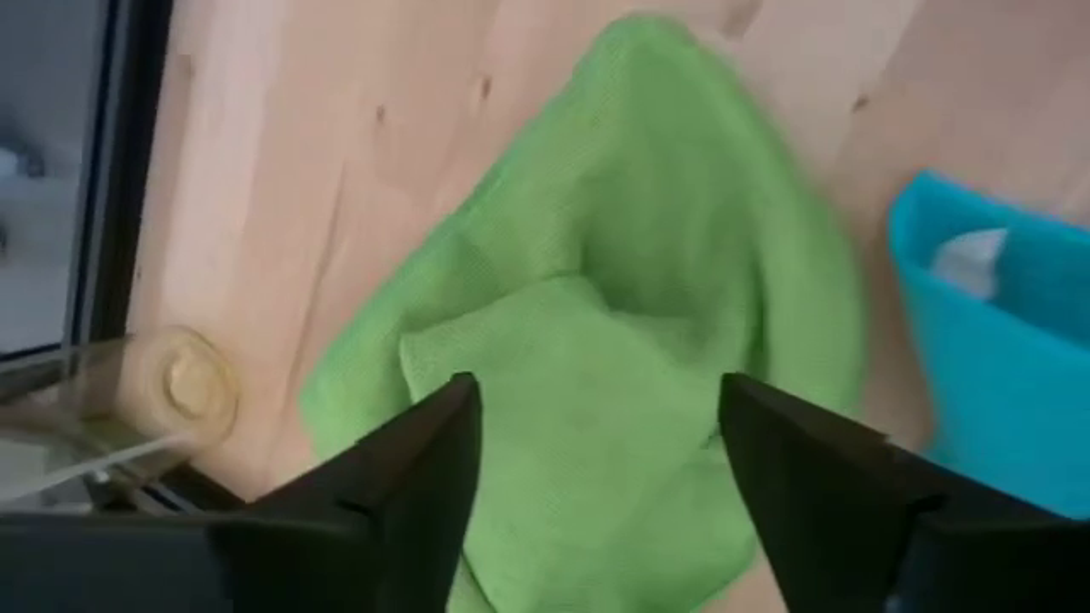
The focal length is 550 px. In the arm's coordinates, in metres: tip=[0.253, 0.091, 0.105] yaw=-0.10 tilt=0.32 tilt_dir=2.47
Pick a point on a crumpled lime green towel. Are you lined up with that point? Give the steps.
Crumpled lime green towel: at (596, 343)
Where the gripper would land: (647, 328)
Gap right in the picture: about -0.017 m
Gap up in the picture: about -0.006 m
Picture right, in the arm's axes = (cos(yaw), sin(yaw)) = (cos(-0.10), sin(-0.10)) = (0.995, -0.100)
Picture up, in the arm's axes = (-sin(yaw), cos(yaw)) = (0.100, 0.995)
Move = gap right * picture right + gap up * picture up = -0.017 * (0.995, -0.100) + (-0.006) * (0.100, 0.995) = (-0.018, -0.004) m
Target = tip + move = (0.253, 0.091) + (-0.018, -0.004) = (0.235, 0.087) m
Distance to move = sqrt((-0.018)^2 + (-0.004)^2) = 0.018 m
Lined up (within 0.02 m)? 0.018 < 0.02, so yes
